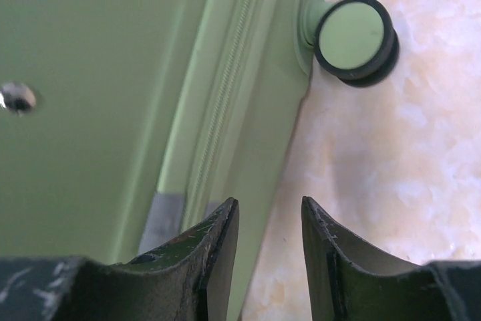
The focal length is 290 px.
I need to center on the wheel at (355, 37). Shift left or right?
right
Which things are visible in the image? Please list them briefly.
A green panelled object, a round knob-like part, black gripper fingers and a pale mottled surface.
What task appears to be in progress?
Possibly reaching towards a green object.
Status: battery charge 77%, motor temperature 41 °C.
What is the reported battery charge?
77%
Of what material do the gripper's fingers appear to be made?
The gripper's fingers appear to be made of black plastic or rubber.
